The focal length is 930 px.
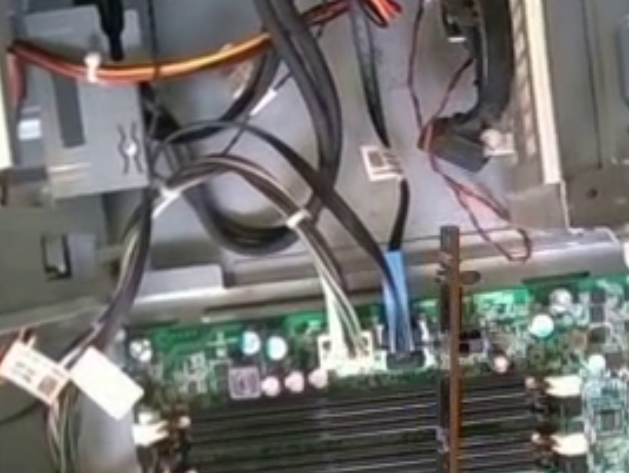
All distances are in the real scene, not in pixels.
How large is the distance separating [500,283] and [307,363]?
7.8 centimetres

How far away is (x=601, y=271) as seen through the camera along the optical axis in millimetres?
338

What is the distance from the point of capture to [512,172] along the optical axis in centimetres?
29.7

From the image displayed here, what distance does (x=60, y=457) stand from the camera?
14.00 inches

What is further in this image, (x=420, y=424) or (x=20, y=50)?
(x=420, y=424)

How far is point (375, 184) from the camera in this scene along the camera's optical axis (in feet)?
1.138

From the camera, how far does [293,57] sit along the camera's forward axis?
29.0cm

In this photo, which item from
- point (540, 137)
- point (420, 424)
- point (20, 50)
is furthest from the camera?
point (420, 424)

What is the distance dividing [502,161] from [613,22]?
73 millimetres

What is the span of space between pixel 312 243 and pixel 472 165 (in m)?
0.062

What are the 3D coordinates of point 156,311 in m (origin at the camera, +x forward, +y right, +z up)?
(0.361, -0.060, -0.029)

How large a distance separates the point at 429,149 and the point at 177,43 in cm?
11.2

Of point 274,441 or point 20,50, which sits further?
point 274,441

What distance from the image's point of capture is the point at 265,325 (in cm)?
34.7

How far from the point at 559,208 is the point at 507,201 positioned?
0.117 m

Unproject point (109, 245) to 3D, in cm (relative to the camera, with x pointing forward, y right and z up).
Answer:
(35.0, -7.5, -0.4)

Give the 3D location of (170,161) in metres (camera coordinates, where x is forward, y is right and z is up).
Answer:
(0.336, -0.050, 0.026)

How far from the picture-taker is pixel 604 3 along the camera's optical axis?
347mm

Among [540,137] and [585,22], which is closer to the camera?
[540,137]

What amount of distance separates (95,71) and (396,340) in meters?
0.132

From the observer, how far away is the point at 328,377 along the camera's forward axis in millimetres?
342

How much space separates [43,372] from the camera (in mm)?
327

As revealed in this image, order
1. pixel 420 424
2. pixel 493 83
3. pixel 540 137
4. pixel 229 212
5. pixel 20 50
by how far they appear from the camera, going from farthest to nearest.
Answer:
pixel 229 212
pixel 420 424
pixel 20 50
pixel 493 83
pixel 540 137
